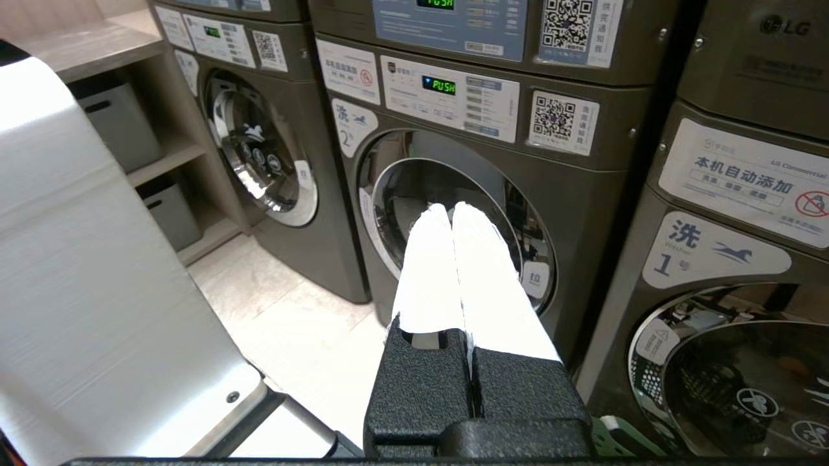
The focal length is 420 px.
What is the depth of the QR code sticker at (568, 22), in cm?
53.4
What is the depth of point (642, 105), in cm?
57.9
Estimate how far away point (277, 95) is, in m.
1.097
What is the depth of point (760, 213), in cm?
50.9
